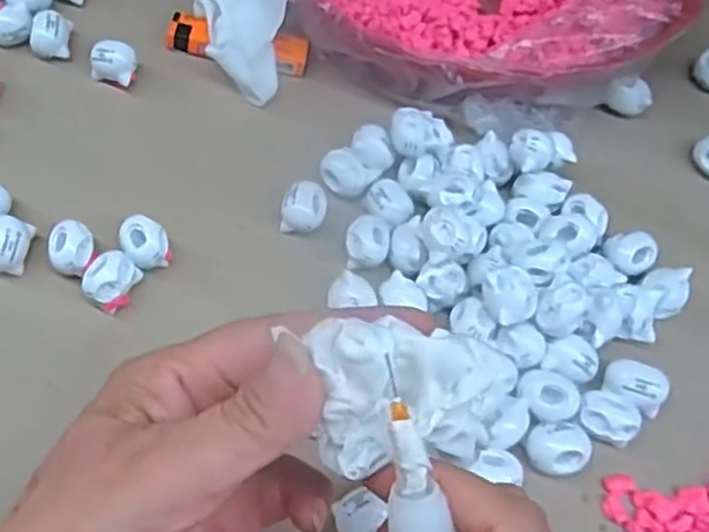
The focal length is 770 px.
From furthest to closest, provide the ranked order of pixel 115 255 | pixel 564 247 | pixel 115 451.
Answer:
pixel 564 247 > pixel 115 255 > pixel 115 451

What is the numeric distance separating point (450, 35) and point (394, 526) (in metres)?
0.292

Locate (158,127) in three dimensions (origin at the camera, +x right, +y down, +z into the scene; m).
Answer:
(-0.107, -0.075, 0.407)

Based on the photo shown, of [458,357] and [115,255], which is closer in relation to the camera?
[458,357]

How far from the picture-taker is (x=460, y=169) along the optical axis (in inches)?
15.81

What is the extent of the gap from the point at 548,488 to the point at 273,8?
11.08 inches

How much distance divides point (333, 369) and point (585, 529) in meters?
0.191

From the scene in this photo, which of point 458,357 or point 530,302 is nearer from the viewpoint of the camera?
point 458,357

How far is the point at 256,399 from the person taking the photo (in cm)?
20.6

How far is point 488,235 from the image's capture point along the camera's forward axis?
0.388 m

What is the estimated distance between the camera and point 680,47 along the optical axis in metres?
0.497

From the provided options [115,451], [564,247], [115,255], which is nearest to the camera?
[115,451]

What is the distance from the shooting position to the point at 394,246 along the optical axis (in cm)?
38.1

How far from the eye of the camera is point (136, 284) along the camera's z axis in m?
0.352

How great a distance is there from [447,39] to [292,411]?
278mm

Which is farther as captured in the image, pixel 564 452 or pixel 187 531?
pixel 564 452

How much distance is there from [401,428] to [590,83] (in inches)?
11.26

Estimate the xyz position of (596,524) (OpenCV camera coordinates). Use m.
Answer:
(0.100, 0.109, 0.346)

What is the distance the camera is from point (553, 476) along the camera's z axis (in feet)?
1.133

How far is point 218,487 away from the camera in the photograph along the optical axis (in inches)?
7.79

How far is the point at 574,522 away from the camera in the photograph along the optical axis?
0.346m

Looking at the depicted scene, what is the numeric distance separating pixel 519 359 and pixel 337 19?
0.195 m

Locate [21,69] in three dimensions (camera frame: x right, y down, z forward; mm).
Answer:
(-186, -109, 404)
